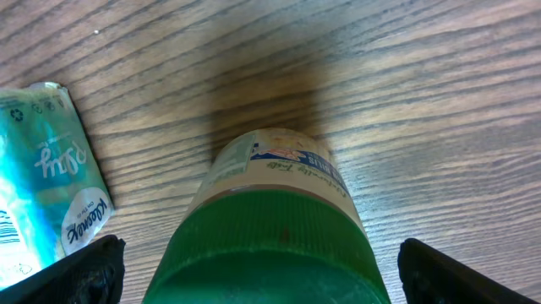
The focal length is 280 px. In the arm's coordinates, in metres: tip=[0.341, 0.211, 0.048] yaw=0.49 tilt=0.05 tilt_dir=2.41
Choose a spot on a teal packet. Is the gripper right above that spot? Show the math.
Teal packet: at (57, 210)
Going straight down, the gripper lands at: (270, 179)
Offset right in the picture ≈ -0.086 m
Offset up in the picture ≈ 0.004 m
Picture right, in the arm's axes = (cos(yaw), sin(yaw)) = (cos(0.49), sin(0.49)) = (0.882, 0.471)
Picture up, in the arm's axes = (-sin(yaw), cos(yaw)) = (-0.471, 0.882)
Move = offset right * picture right + offset up * picture up = -0.086 * (0.882, 0.471) + 0.004 * (-0.471, 0.882) = (-0.078, -0.037) m
New position = tip + move = (0.341, 0.211) + (-0.078, -0.037) = (0.263, 0.174) m
Distance to move = sqrt((-0.078)^2 + (-0.037)^2) = 0.086 m
Lined up (within 0.02 m)? 0.086 >= 0.02, so no
